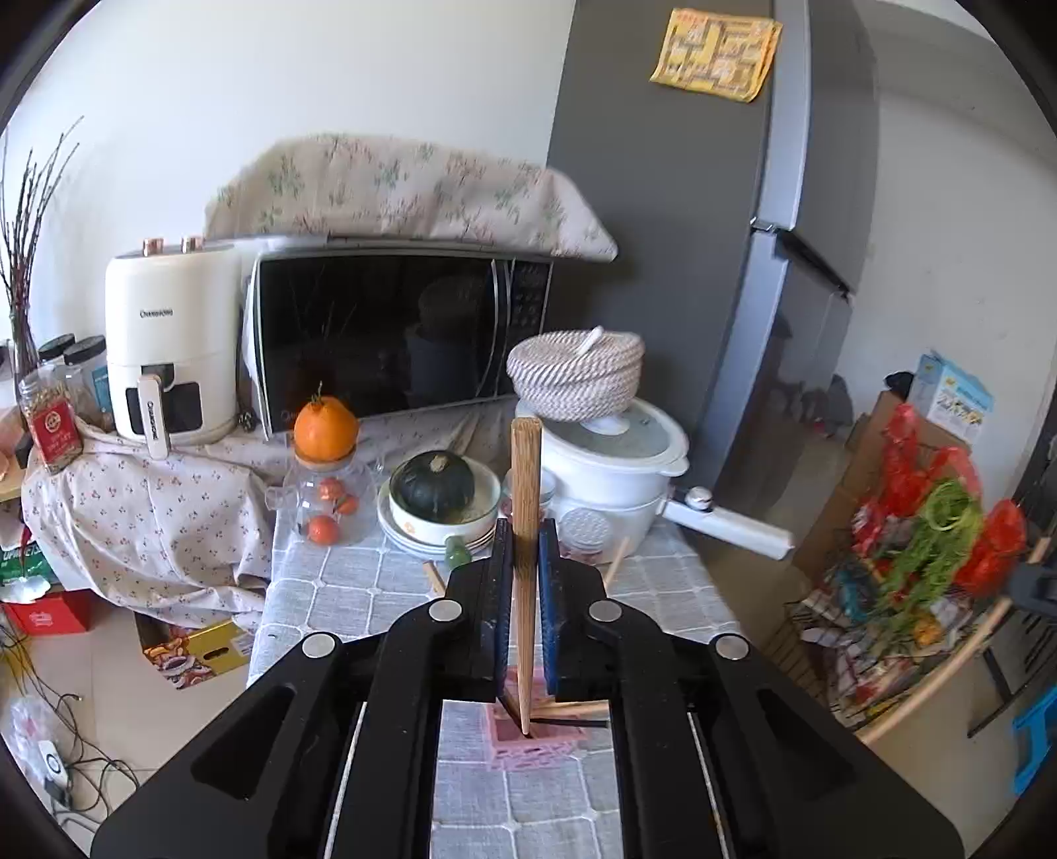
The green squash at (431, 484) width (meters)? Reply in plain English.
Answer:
The green squash at (431, 484) is approximately 0.110 m in width.
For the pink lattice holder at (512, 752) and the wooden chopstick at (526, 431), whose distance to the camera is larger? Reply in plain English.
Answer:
From the camera's viewpoint, the farther of the pink lattice holder at (512, 752) and the wooden chopstick at (526, 431) is the pink lattice holder.
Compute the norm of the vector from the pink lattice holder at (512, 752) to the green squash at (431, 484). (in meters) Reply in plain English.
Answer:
Measured in 3D, the distance from the pink lattice holder at (512, 752) to the green squash at (431, 484) is 0.334 m.
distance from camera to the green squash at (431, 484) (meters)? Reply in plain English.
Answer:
The green squash at (431, 484) sits 0.504 m from the camera.
